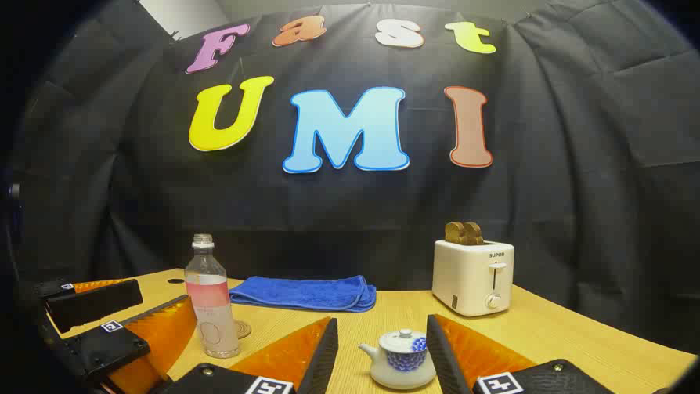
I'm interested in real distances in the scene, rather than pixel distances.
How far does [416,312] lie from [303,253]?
350mm

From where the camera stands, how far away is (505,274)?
39.3 centimetres

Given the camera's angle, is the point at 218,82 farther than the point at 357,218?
Yes

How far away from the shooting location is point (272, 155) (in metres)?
0.692

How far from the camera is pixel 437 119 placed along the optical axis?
0.689 meters

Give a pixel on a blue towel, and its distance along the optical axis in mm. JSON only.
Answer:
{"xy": [304, 292], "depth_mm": 551}

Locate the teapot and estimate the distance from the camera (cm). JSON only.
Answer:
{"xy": [401, 360], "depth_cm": 19.8}

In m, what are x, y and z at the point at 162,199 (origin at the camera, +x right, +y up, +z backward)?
(-0.621, 0.005, -0.647)

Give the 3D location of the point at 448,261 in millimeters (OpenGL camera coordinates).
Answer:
(216, -160, -505)

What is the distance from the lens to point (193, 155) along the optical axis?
67.7 cm

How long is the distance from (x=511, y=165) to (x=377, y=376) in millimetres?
746

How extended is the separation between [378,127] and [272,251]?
0.497 metres

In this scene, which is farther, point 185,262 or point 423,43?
point 423,43

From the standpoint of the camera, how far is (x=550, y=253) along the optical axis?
545 millimetres

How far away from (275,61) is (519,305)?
3.714 feet

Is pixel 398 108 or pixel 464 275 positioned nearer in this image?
pixel 464 275

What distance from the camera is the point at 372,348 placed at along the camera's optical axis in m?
0.231

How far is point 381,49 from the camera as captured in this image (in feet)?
2.479

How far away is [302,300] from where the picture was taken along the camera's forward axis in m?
0.509
